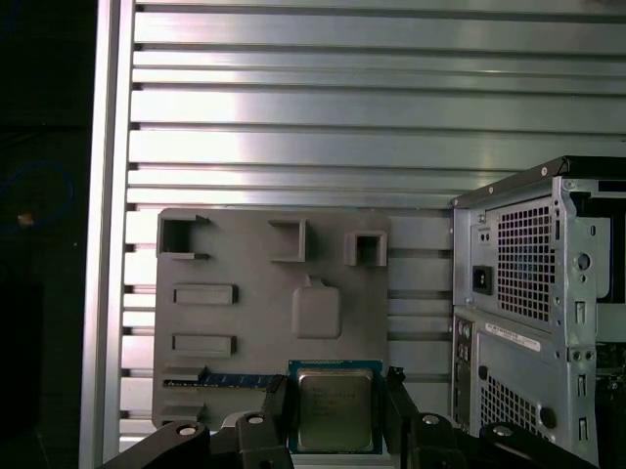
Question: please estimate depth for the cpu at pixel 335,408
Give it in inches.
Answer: 5.9

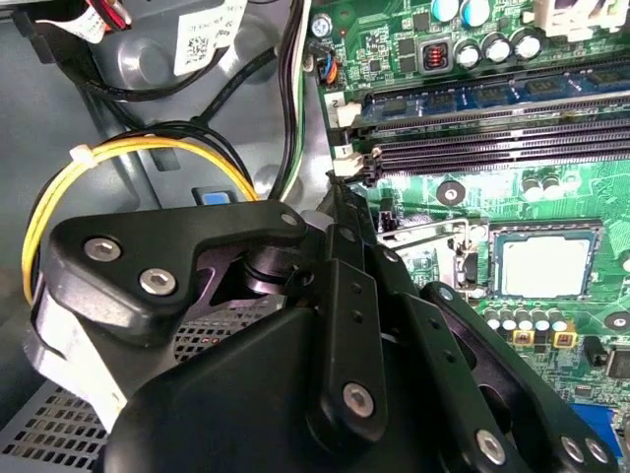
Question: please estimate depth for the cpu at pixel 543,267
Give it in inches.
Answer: 6.6

